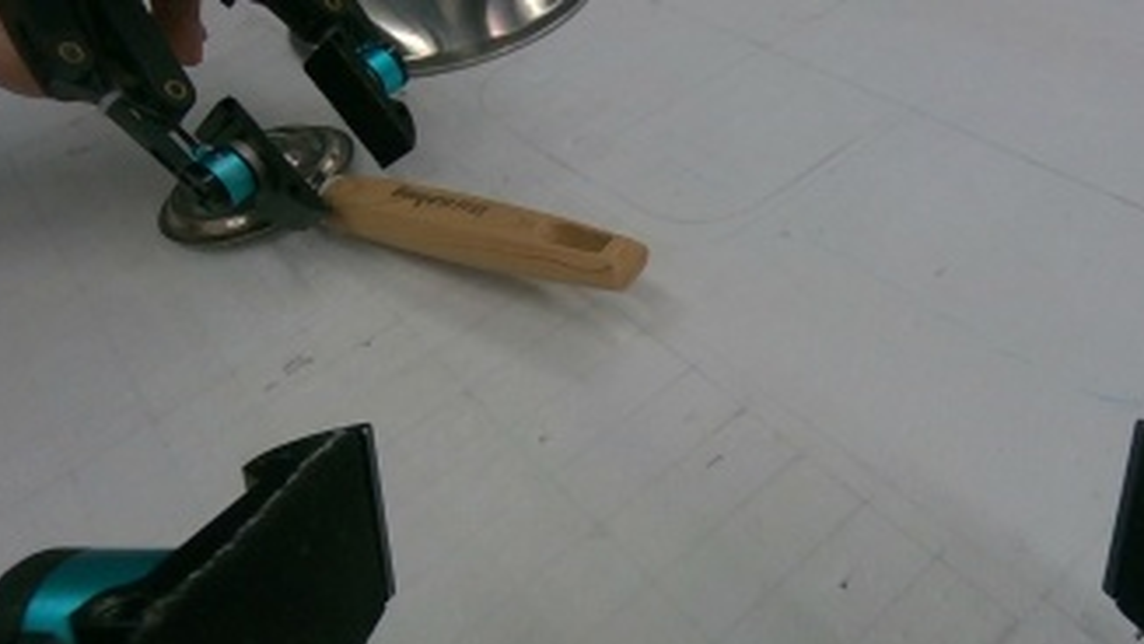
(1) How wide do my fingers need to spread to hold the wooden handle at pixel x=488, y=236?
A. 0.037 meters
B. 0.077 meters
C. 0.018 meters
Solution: C.
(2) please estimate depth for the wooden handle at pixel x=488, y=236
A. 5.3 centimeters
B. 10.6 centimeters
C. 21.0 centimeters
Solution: C.
